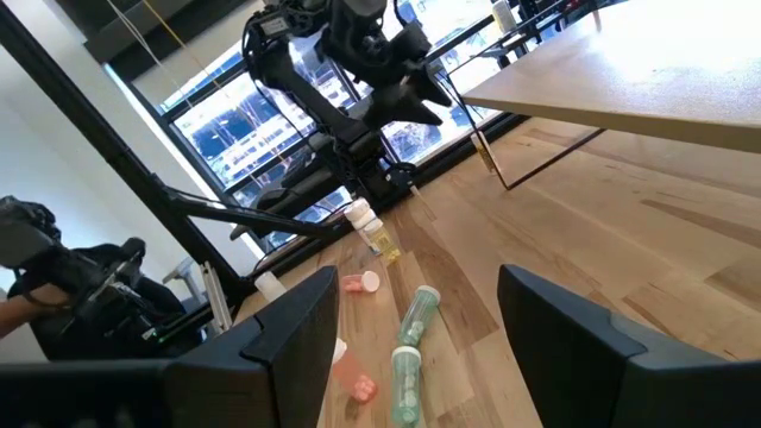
<question>Sweeping upward from the bottom border of the picture, would the white cap @ (429, 289) be reached after the white bottle @ (358, 213)? Return JSON.</question>
<answer>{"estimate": "no"}</answer>
<question>Which direction, right or left, would the white bottle @ (358, 213) travel in this view if relocated to the gripper's other side? Return JSON.</question>
<answer>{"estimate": "right"}</answer>
